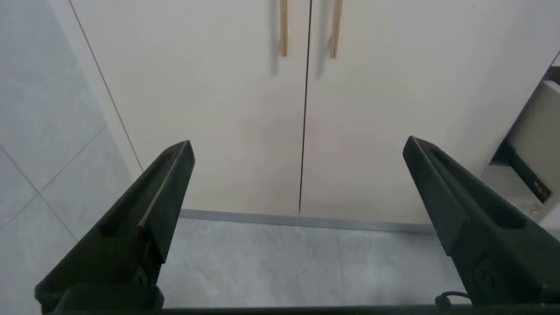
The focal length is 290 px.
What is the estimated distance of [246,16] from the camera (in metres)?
0.46

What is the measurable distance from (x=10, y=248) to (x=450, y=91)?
78.8 cm

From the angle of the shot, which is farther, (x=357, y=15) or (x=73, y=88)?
(x=73, y=88)

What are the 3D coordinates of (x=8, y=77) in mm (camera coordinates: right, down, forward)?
(-407, -131, 415)

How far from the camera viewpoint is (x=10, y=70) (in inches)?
16.47

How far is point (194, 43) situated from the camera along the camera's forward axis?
49.3 centimetres

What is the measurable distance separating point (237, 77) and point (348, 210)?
1.449 ft

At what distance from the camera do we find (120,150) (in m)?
0.67

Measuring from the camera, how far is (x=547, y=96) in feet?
1.55

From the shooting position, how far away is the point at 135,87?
1.832ft

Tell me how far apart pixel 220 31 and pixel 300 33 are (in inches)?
5.35

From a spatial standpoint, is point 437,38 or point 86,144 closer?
point 437,38

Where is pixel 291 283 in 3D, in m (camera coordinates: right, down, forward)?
(0.036, 0.314, 0.737)

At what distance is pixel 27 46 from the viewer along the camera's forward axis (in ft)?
1.44

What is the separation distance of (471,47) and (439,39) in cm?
5.8

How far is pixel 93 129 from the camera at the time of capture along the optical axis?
1.906ft
